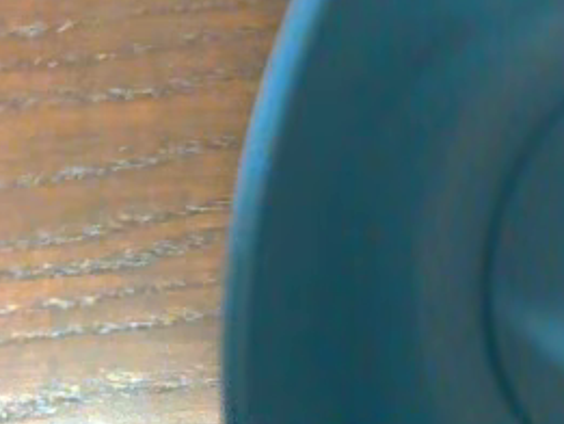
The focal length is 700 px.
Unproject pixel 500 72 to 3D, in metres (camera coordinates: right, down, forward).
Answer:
(0.037, -0.024, 0.115)

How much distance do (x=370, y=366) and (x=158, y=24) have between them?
6.9cm

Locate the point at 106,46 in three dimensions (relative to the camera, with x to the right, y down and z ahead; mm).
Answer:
(-29, -28, 128)

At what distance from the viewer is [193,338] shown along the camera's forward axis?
0.128 metres

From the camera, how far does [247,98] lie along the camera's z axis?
127 millimetres

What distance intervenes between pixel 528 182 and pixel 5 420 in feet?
0.333

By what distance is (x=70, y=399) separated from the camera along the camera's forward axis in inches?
5.09

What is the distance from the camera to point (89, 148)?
0.129 m

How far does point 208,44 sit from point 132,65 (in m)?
0.013

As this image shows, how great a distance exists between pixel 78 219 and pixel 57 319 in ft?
0.058

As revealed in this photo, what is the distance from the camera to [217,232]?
0.419ft

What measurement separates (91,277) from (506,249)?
0.073m

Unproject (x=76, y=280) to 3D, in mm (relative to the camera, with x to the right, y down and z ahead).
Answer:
(-35, 12, 129)

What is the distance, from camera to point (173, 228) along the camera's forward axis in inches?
5.04

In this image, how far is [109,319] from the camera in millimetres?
129

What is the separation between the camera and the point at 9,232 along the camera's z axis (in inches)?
5.11

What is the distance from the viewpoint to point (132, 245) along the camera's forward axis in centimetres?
12.8
